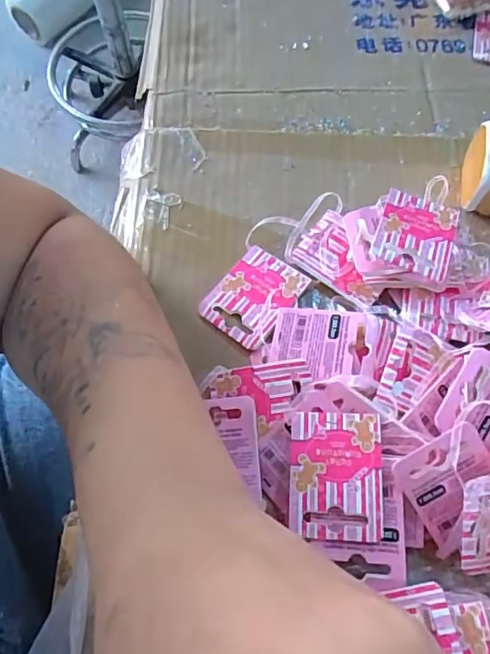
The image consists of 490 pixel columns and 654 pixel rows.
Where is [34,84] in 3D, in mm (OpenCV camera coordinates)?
(-533, -614, 1283)

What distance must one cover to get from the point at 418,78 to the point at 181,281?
10.12 inches

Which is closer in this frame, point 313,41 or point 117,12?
point 313,41

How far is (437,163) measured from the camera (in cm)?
36.4

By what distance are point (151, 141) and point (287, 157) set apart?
100mm

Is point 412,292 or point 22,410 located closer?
point 412,292

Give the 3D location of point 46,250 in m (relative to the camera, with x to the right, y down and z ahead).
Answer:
(-0.100, -0.039, 0.261)

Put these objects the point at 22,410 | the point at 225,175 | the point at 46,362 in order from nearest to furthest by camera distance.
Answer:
1. the point at 46,362
2. the point at 225,175
3. the point at 22,410

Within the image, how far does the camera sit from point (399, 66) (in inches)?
16.06

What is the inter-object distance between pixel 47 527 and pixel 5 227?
228mm

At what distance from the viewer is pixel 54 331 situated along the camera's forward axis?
0.233 m

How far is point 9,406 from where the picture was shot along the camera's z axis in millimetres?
414

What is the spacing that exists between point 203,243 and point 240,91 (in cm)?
14.1

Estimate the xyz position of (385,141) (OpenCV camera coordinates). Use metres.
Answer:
(0.104, -0.138, 0.376)

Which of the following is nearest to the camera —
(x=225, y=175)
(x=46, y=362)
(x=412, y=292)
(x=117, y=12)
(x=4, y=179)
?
(x=46, y=362)

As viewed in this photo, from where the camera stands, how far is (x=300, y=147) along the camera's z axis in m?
0.372

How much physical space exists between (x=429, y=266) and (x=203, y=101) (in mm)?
224

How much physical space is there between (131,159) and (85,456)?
0.865 ft

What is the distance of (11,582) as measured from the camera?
360mm

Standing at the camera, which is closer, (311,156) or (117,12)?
(311,156)

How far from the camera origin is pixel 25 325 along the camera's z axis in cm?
24.4

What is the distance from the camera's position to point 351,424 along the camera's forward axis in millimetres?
267

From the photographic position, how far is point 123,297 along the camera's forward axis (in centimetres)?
24.6
